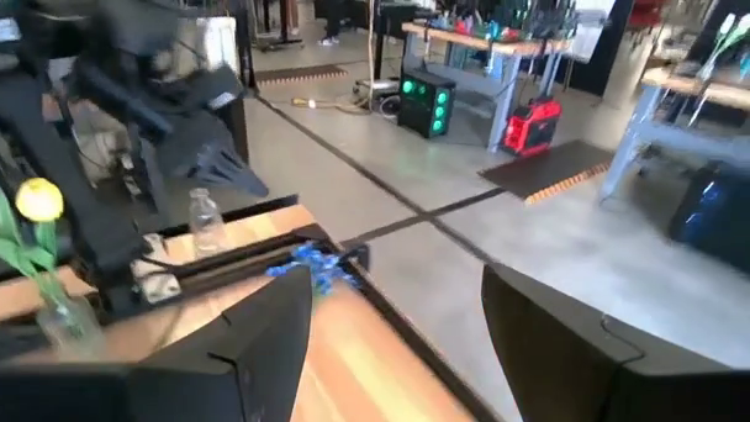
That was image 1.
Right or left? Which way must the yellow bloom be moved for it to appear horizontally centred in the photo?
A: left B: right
B: right
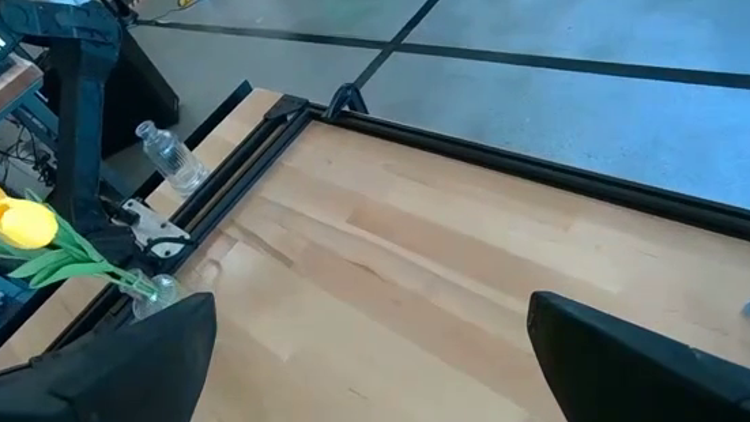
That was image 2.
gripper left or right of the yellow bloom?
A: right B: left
A: right
